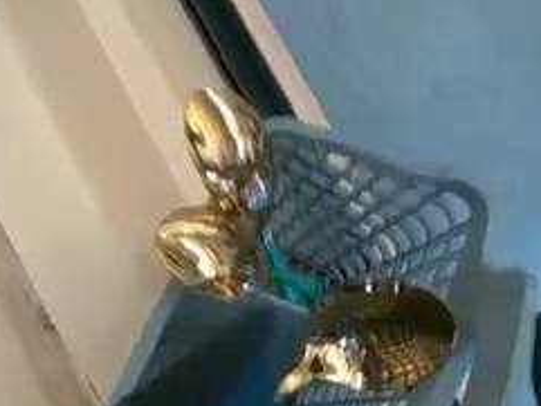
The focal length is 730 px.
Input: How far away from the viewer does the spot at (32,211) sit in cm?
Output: The depth is 37.8 cm.
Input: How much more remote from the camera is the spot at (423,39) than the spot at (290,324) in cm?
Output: by 109.7 cm
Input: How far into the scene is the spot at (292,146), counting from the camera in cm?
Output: Somewhere near 28.6 cm.
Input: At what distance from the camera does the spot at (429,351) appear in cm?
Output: 22.2 cm.
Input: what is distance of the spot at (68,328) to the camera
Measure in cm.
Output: Its depth is about 36.6 cm.
